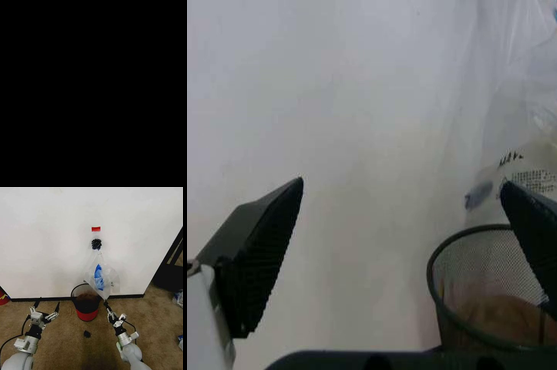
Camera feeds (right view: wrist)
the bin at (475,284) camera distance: 0.491 m
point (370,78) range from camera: 0.404 m
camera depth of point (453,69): 0.426 m
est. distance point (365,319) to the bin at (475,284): 0.226 m
